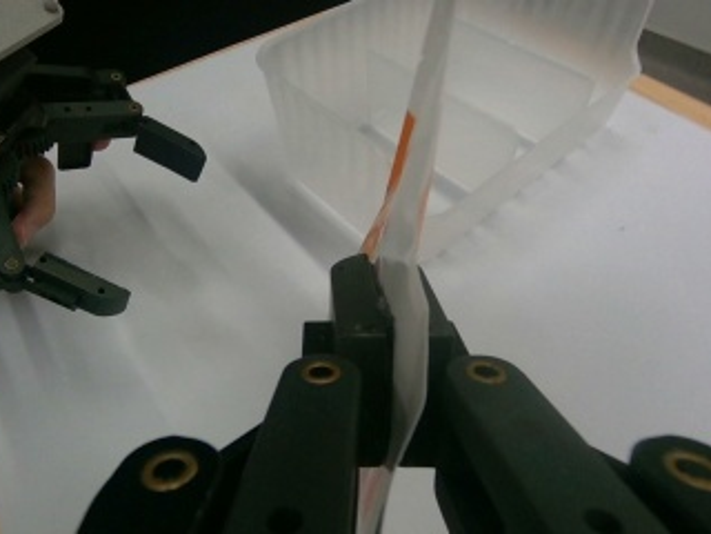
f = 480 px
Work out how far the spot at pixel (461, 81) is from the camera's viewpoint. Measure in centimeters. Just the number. 38.2
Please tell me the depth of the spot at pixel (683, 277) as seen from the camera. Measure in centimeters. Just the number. 29.1
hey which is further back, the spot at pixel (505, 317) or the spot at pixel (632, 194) spot at pixel (632, 194)
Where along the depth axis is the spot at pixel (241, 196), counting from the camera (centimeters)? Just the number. 33.5
